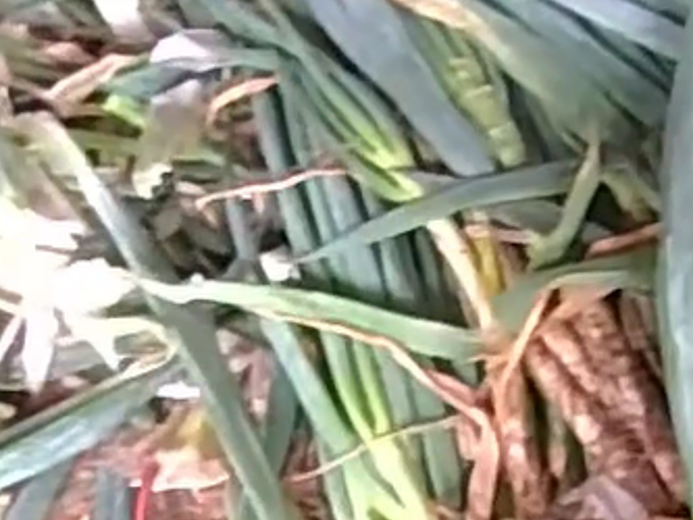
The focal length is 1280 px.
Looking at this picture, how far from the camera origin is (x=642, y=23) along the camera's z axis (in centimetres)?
97.7

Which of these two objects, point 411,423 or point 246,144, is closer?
point 411,423

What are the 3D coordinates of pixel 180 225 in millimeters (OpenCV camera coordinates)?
(-148, -31, 1175)

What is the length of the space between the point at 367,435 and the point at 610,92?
0.32 m

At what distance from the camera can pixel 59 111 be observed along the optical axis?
1247 mm

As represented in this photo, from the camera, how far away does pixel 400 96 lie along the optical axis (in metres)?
1.05

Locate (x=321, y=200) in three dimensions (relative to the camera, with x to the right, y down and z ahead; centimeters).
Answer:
(-2.0, -4.9, 107.6)

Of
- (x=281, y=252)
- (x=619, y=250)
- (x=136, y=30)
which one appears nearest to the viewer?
(x=619, y=250)

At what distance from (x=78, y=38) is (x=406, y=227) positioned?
543mm

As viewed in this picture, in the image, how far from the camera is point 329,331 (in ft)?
3.25

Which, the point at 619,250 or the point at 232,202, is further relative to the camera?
the point at 232,202

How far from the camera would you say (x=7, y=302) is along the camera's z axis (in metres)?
1.12

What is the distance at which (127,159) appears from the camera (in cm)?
121.3

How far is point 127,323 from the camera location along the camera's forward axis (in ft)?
3.53

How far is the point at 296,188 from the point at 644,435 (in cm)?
42.7

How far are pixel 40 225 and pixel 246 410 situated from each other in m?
0.26

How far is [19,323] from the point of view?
43.13 inches

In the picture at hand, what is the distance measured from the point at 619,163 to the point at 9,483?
0.51m

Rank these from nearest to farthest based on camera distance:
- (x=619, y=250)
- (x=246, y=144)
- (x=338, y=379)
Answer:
(x=619, y=250) < (x=338, y=379) < (x=246, y=144)

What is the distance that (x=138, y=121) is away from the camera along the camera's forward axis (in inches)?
48.49

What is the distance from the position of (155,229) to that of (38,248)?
0.10 m

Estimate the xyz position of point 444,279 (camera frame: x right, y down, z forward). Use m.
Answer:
(0.077, 0.016, 1.009)

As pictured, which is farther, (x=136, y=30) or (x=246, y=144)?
(x=136, y=30)
